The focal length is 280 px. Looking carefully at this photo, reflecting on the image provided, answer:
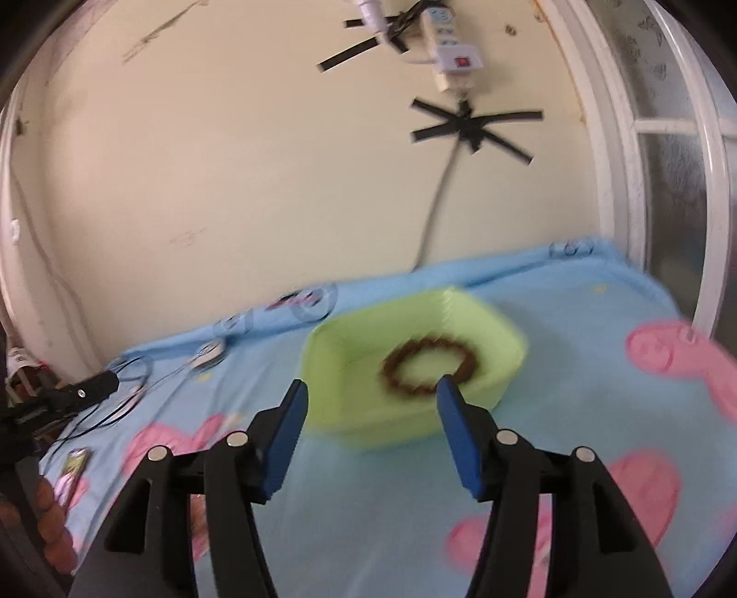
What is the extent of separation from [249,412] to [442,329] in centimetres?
23.1

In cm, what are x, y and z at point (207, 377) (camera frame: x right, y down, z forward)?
(-24.4, 9.6, 36.7)

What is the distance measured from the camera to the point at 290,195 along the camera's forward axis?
39.5cm

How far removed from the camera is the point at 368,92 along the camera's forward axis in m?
0.32

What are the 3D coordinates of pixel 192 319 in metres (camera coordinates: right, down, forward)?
(-0.360, 0.010, 0.491)

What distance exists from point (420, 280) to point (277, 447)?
36.0 centimetres

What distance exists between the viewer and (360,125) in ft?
1.14

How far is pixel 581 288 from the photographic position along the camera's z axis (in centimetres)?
29.9

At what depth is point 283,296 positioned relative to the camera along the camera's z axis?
447 mm

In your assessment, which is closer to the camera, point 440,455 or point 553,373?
point 440,455

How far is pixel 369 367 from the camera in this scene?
0.29m

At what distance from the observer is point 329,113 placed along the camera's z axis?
0.34 metres

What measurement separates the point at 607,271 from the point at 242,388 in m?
0.53

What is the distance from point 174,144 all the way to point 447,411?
56.4 cm

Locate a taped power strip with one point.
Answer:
(454, 60)

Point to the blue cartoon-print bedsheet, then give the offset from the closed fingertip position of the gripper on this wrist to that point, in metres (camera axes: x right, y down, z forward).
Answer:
[576, 318], offset (0.231, -0.032, 0.127)

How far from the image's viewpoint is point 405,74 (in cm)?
30.5

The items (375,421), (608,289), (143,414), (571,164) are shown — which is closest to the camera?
(375,421)

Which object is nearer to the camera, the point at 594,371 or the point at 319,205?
the point at 594,371
